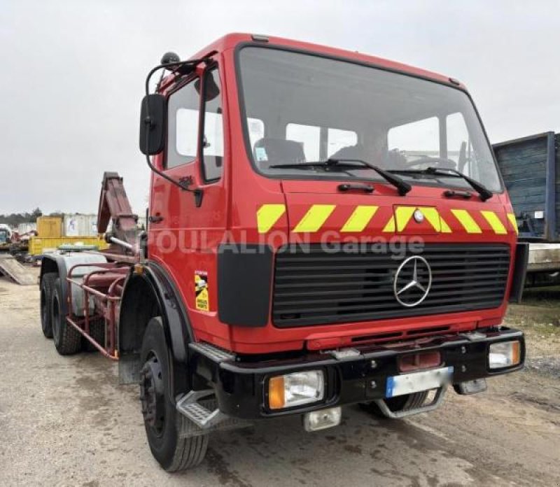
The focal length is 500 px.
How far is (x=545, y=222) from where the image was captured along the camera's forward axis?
7.81 meters

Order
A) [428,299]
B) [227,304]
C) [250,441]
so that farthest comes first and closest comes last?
1. [250,441]
2. [428,299]
3. [227,304]

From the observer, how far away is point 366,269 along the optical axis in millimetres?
2654

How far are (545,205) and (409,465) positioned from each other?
591cm

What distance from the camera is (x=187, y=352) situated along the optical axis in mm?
2824

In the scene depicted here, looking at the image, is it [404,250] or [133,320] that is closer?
[404,250]

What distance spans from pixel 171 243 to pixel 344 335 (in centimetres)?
130

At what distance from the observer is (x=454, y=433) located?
3.76 m

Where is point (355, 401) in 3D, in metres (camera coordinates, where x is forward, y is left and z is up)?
(2.56, -0.38, -0.81)

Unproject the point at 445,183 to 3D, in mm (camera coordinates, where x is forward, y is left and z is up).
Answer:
(3023, -999, 361)

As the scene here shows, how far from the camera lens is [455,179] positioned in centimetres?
312

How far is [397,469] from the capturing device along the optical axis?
3.20 meters

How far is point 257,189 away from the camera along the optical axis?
2.45 meters

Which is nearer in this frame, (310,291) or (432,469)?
(310,291)

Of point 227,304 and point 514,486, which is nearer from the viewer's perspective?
point 227,304

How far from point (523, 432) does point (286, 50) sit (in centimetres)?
326

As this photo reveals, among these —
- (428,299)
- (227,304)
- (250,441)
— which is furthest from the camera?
(250,441)

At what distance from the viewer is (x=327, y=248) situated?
99.4 inches

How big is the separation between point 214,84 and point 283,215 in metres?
0.89

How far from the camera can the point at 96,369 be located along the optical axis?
547cm

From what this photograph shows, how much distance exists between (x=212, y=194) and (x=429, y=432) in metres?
2.50

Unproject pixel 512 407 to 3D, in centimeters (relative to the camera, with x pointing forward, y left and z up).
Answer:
(433, -201, -142)

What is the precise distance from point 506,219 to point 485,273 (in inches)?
14.7
